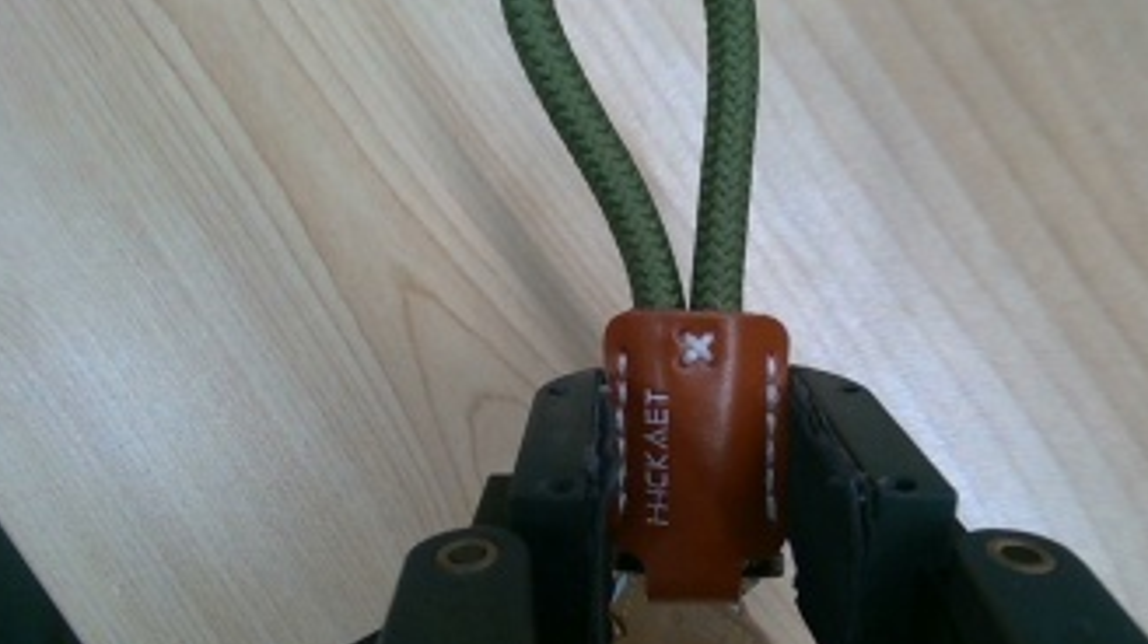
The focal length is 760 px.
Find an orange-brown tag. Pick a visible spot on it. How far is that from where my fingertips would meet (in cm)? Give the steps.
Where the fingertips would meet: at (692, 432), depth ≈ 11.2 cm
Orange-brown tag: at (698, 362), depth ≈ 9.4 cm
Ahead = object depth - fingertip depth = 9.4 - 11.2 = -1.8 cm
Right of the fingertips ≈ -0.1 cm
Down from the fingertips ≈ -1.0 cm
Total distance = √(ahead² + right² + down²) = √((-1.8)² + (-0.1)² + (-1.0)²) = 2.1 cm
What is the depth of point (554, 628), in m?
0.08
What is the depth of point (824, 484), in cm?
8.4
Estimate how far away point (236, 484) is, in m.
0.16
